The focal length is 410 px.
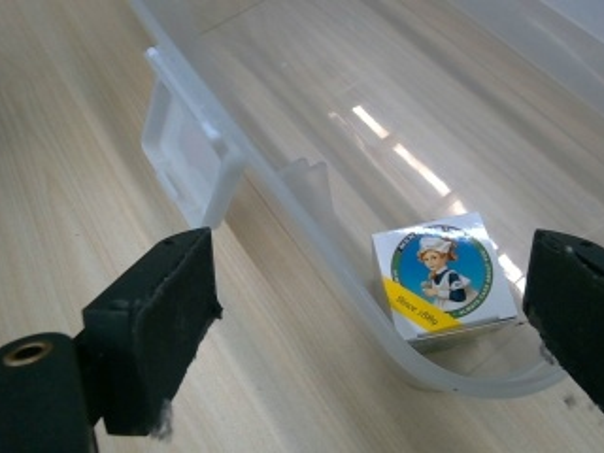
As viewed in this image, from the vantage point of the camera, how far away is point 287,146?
0.271 m

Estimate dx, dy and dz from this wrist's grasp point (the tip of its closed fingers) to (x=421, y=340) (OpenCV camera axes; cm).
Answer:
(2.7, 3.6, 3.7)

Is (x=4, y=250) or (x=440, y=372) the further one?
(x=4, y=250)

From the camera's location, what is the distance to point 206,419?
209 mm

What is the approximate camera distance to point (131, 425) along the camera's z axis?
70 mm

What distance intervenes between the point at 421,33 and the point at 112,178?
241mm

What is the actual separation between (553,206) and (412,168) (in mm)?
85

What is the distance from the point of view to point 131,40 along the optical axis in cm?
33.6

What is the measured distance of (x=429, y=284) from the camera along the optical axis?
0.152 m

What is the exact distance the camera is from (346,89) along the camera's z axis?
0.284 meters

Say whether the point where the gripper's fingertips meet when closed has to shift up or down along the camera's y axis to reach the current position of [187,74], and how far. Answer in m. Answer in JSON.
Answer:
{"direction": "up", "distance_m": 0.066}

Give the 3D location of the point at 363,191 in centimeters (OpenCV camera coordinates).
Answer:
(3.8, -2.1, 24.9)

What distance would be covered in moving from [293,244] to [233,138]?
100 mm

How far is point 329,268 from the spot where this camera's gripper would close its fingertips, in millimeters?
121

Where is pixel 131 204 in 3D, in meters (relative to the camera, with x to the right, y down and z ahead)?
(-0.108, -0.014, 0.270)

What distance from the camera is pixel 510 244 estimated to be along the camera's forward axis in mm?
221

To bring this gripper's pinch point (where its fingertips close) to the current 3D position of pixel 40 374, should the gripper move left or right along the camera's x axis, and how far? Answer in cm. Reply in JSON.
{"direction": "left", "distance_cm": 5.4}

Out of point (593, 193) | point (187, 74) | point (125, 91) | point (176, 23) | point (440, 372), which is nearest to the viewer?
point (440, 372)

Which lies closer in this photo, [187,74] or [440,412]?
[187,74]

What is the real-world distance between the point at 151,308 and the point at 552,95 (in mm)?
285

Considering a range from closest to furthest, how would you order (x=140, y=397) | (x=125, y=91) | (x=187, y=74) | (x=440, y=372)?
(x=140, y=397)
(x=440, y=372)
(x=187, y=74)
(x=125, y=91)

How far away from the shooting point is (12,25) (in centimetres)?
36.5

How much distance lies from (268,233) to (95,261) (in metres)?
0.107

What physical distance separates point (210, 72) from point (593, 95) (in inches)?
10.44

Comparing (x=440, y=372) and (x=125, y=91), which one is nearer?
(x=440, y=372)

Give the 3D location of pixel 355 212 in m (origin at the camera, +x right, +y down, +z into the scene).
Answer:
(0.033, -0.008, 0.244)

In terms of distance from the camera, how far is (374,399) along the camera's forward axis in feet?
0.656
